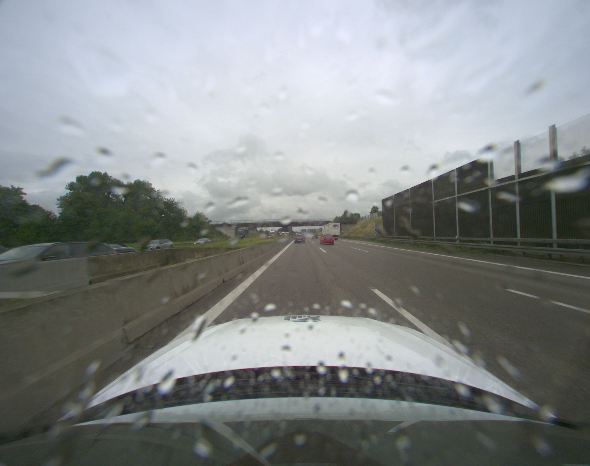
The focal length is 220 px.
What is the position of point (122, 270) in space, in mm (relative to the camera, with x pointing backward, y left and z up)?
(-7826, 6252, -1354)

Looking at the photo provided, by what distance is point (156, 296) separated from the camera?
144 inches

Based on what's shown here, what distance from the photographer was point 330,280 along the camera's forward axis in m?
7.30

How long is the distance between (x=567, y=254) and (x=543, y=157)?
6.27 metres

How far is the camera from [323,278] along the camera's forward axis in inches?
299

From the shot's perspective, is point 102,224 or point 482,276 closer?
point 482,276

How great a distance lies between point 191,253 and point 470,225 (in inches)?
829

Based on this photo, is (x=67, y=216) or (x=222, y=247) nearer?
(x=222, y=247)

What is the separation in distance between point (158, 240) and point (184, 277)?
7273cm

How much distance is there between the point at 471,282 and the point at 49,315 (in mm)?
8953

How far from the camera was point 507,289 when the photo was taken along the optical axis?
589 cm

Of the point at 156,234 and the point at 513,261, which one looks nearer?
the point at 513,261

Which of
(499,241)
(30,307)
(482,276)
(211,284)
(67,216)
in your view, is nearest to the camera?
(30,307)

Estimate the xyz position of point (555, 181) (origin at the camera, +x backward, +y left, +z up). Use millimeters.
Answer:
(-12133, -14116, 2740)

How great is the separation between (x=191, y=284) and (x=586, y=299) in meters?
8.68

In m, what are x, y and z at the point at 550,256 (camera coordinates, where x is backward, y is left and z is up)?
(-12.49, -14.24, -1.39)

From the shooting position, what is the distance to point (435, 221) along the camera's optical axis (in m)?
23.4

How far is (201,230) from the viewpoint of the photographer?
245 ft

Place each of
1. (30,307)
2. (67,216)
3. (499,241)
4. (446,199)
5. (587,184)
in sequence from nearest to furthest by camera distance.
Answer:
(30,307)
(587,184)
(499,241)
(446,199)
(67,216)

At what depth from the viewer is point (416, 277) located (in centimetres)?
768

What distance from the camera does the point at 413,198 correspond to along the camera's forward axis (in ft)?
90.3

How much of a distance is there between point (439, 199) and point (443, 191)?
821 millimetres

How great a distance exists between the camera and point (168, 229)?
71258 mm
